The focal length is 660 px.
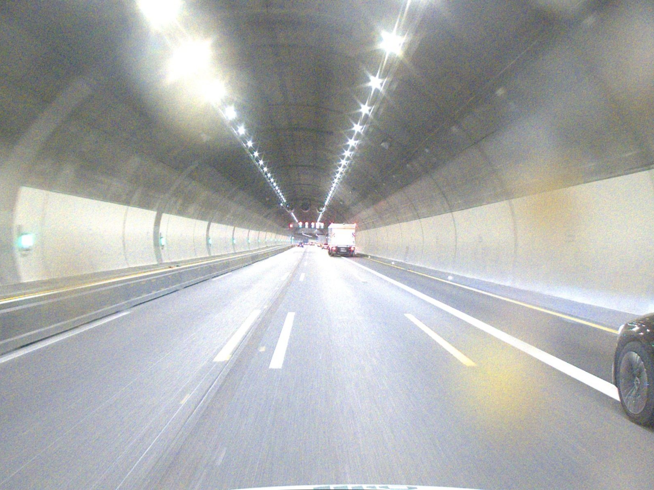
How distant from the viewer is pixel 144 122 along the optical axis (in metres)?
27.1

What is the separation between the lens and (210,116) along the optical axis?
1261 inches

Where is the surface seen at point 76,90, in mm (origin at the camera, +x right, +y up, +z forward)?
(-7642, 4492, 20170)

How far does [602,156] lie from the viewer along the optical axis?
15.8 metres

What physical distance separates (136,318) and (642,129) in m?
10.9

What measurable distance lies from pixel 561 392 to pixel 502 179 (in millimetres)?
17601

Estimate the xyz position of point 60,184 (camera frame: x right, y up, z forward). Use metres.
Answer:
(-9.68, 2.11, 24.04)

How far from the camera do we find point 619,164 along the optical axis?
49.7ft

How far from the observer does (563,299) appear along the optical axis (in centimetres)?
1773

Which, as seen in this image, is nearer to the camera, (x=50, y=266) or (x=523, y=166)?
(x=523, y=166)

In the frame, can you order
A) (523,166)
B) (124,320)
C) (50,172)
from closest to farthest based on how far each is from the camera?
(124,320)
(523,166)
(50,172)

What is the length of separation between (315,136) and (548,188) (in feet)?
80.3

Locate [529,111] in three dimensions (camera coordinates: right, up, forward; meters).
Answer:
(5.48, 3.45, 17.79)

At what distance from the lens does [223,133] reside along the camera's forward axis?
3753 centimetres

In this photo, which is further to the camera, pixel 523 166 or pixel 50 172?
pixel 50 172

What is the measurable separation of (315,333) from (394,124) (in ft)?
69.5

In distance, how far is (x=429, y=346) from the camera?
9.76 m

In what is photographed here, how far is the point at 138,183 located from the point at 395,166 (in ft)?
50.1

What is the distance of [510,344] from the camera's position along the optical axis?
1002cm

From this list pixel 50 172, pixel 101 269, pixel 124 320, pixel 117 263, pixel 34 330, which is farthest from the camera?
pixel 117 263

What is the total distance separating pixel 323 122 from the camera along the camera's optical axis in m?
37.7

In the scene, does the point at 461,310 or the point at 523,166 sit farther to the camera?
the point at 523,166

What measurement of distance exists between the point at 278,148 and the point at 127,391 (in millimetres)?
42739
